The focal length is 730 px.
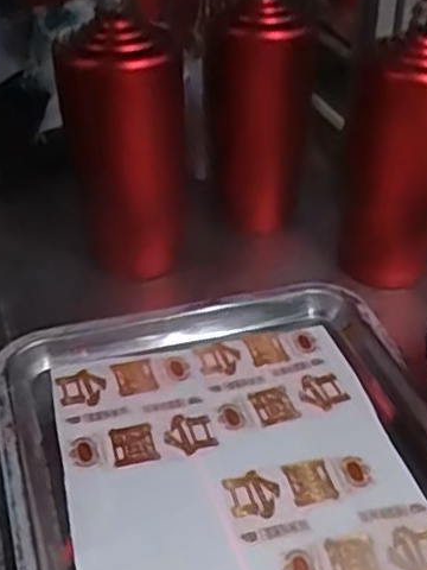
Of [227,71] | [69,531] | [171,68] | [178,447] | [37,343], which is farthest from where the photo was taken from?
[227,71]

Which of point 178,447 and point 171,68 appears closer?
point 178,447

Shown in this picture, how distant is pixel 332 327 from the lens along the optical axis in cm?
53.2

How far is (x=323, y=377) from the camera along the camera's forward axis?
493 millimetres

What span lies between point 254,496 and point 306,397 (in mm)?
91

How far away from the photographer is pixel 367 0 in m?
0.670

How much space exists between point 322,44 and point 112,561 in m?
0.437

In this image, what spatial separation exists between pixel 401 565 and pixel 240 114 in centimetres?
40.2

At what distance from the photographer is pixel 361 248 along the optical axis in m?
0.608

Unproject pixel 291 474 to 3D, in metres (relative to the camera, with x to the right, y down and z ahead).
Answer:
(0.046, 0.112, 0.424)

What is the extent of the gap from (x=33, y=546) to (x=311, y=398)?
0.654 ft

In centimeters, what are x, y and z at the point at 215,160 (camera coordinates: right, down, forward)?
(0.2, -10.9, 66.4)

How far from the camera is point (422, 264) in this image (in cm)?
59.8

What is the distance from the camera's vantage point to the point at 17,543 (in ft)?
1.194

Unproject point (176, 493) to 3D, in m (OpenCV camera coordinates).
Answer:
(-0.022, 0.119, 0.413)

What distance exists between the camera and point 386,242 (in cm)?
58.3

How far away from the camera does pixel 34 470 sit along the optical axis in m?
0.415

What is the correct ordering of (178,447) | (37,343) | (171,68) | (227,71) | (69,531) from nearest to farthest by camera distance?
(69,531) < (178,447) < (37,343) < (171,68) < (227,71)

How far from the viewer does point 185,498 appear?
0.410 m

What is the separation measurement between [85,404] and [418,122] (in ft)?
0.989

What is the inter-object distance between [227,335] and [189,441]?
10.4 centimetres

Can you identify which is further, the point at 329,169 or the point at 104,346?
the point at 329,169

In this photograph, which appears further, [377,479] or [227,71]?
[227,71]
